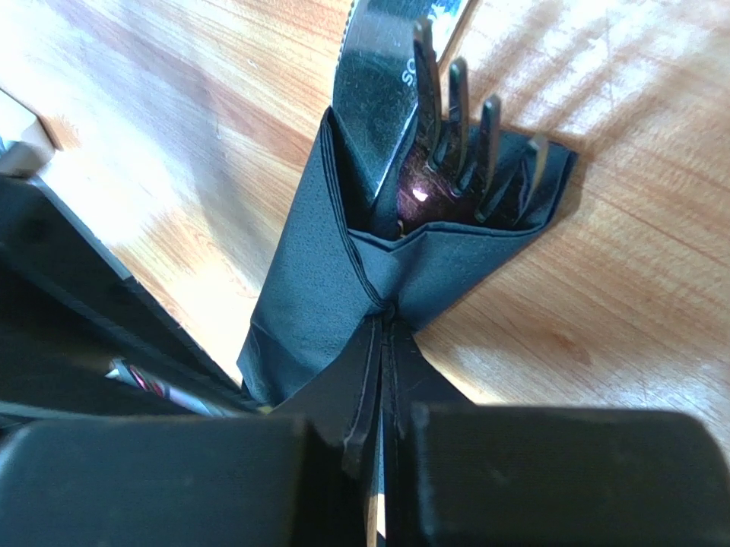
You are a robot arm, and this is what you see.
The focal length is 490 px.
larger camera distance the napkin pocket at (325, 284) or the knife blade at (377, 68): the napkin pocket
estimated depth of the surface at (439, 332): 5.4 in
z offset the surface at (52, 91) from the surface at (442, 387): 8.6 in
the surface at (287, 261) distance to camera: 6.2 in
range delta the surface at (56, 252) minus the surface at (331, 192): 0.9 in
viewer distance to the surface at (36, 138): 15.1 in
